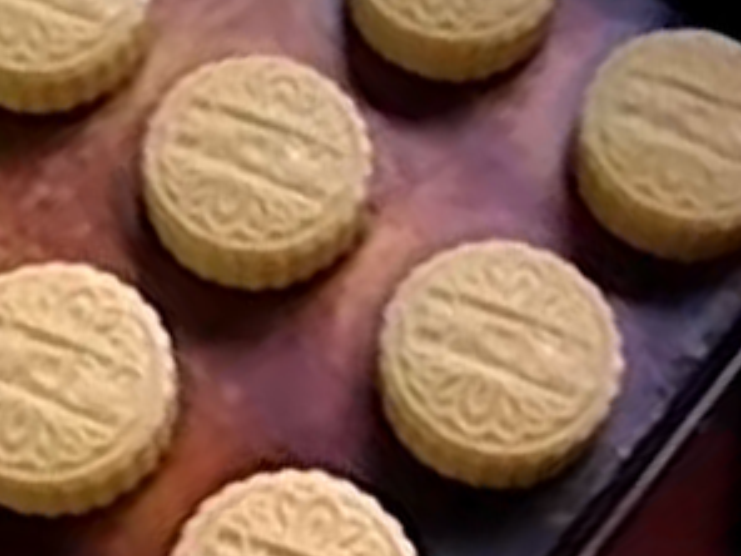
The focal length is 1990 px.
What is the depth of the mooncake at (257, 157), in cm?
58.8
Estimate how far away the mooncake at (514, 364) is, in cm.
56.0
